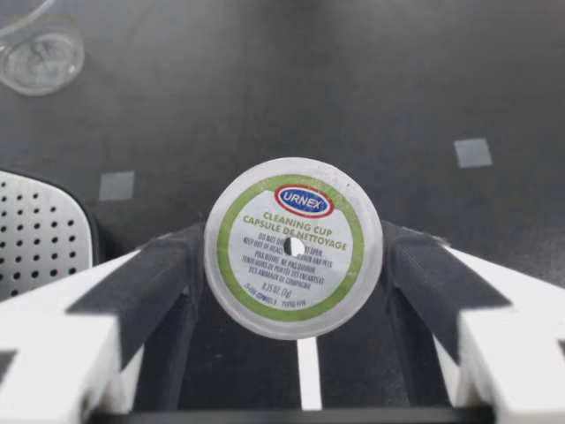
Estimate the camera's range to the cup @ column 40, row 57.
370 millimetres.
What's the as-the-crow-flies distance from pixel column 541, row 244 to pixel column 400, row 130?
101 millimetres.
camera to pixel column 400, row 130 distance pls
333 millimetres.
